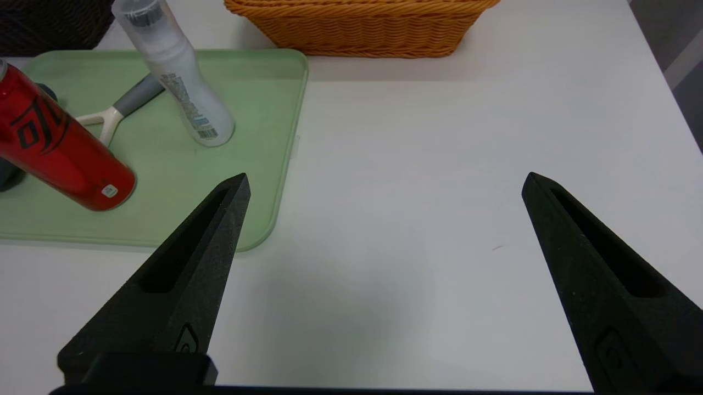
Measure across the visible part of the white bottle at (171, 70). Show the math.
Physical size: about 3.7 cm
Opposite edges: (158, 79), (195, 56)
Size in pixels = sqrt((195 - 158)^2 + (79 - 56)^2) = 44 px
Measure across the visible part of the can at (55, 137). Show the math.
Physical size: about 5.5 cm
Opposite edges: (26, 171), (73, 118)
Size in pixels = sqrt((73 - 26)^2 + (171 - 118)^2) = 71 px
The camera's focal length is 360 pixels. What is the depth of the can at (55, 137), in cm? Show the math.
Distance from the camera = focal length * physical size / size in pixels = 360 * 5.5 / 71 = 27.9 cm
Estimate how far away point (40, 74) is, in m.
0.470
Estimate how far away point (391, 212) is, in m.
0.331
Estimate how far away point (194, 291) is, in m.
0.078
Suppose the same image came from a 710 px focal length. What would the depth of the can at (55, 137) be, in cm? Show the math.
Distance from the camera = focal length * physical size / size in pixels = 710 * 5.5 / 71 = 55.0 cm
